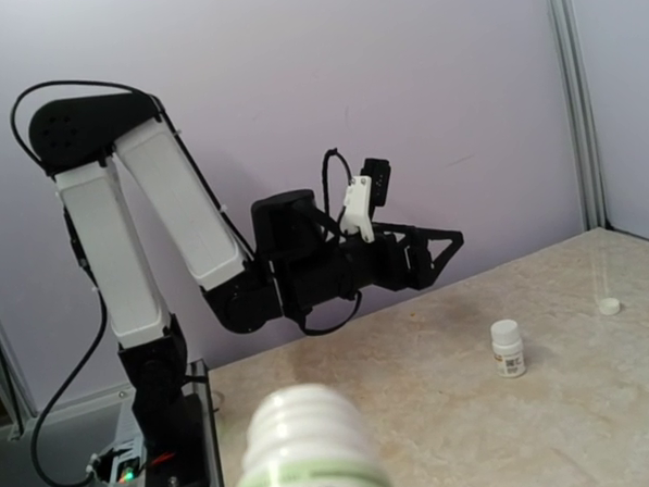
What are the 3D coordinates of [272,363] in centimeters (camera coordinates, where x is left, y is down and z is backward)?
(7.4, 17.0, -77.2)

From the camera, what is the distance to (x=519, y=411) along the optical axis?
20.88 inches

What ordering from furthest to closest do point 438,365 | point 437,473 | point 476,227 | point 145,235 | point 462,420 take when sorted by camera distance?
point 476,227, point 145,235, point 438,365, point 462,420, point 437,473

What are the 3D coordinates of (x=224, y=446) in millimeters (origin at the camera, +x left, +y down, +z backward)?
(113, 231, -604)

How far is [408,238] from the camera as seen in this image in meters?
0.592

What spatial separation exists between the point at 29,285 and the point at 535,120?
0.846 m

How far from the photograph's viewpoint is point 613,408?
1.605ft

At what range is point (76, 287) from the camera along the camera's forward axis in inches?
29.93

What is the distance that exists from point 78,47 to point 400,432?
2.095ft

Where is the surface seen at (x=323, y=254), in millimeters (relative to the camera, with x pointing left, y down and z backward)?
(1, 12, -595)

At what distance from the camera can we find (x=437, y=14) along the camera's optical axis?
2.689 ft

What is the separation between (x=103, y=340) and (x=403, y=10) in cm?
67.3

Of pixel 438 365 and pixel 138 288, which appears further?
pixel 438 365

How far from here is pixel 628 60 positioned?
0.771m

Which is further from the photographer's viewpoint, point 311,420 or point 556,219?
point 556,219

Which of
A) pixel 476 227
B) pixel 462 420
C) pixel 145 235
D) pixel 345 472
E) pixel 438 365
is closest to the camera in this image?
pixel 345 472

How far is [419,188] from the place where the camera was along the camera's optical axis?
2.855ft

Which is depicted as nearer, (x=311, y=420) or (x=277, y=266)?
(x=311, y=420)

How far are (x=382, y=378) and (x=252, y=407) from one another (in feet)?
0.539

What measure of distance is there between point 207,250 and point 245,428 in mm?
227

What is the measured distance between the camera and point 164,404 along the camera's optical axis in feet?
1.896

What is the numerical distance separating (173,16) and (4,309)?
1.593ft

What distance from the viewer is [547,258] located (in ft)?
2.826
